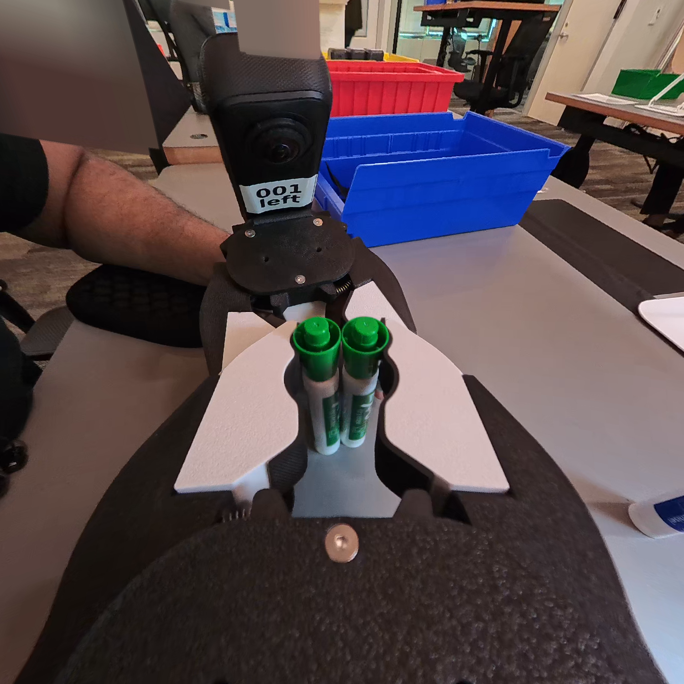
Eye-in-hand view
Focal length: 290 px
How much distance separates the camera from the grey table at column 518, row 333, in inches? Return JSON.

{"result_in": 11.0}

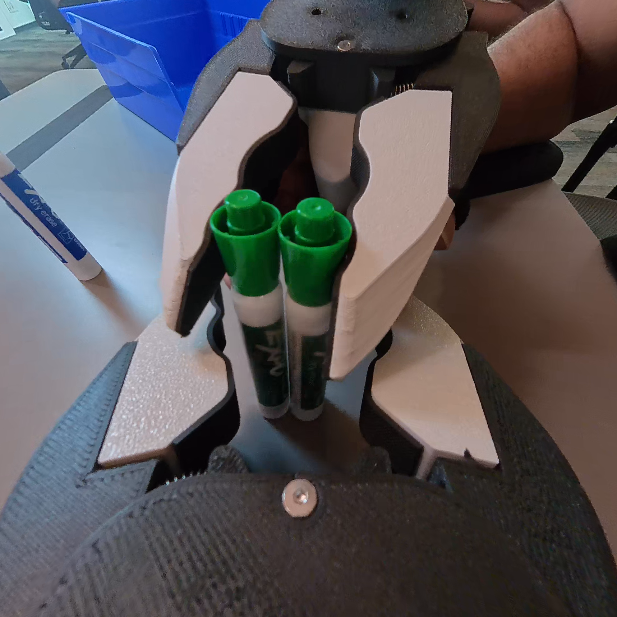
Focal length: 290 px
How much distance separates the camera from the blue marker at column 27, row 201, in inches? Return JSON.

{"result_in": 6.5}

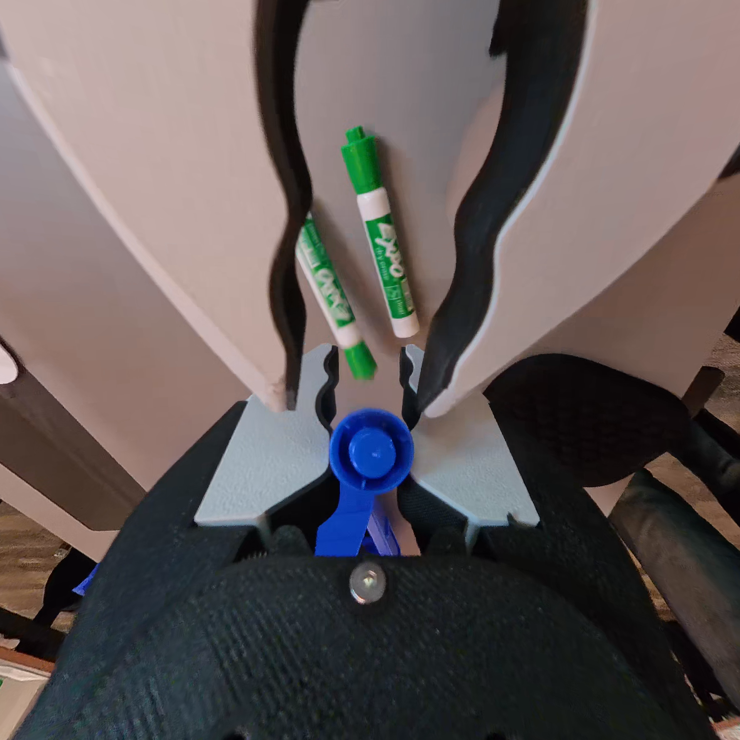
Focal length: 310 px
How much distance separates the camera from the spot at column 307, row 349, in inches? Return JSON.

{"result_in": 9.8}

